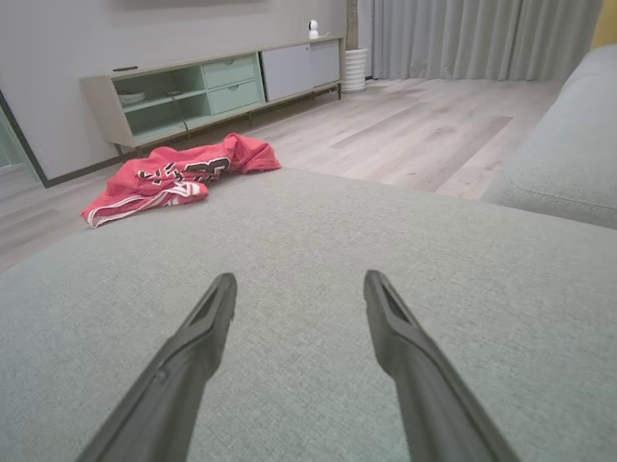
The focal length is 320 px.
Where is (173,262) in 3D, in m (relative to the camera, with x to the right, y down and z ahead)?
(-0.137, 0.032, 0.314)

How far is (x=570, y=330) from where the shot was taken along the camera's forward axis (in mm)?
191

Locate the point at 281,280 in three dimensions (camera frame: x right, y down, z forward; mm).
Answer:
(-23, 42, 266)

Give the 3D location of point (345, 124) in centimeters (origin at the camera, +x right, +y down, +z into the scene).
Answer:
(25.0, -72.5, 224.3)

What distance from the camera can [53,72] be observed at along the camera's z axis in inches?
66.11

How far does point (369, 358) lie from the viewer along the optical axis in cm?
19.1

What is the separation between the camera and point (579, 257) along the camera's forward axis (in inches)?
10.07

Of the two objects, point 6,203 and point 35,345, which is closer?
point 35,345

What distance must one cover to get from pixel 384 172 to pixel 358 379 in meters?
1.360

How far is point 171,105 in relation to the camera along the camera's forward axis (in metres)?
1.983

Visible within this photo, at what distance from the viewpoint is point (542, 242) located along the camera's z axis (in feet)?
0.924

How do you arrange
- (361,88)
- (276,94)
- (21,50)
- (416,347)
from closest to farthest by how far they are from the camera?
(416,347), (21,50), (276,94), (361,88)

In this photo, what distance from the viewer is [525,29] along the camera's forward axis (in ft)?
9.467

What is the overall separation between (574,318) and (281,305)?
0.195 meters

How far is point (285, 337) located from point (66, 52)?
2234 millimetres

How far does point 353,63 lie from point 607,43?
1870 millimetres

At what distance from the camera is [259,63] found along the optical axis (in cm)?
224.7

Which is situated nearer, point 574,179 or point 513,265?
point 513,265

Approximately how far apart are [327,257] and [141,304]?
170 mm

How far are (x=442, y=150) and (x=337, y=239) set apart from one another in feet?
4.953

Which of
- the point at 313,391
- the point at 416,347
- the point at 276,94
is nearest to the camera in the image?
the point at 416,347

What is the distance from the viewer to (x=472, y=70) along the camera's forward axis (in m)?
3.286

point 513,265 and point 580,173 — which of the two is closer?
point 513,265
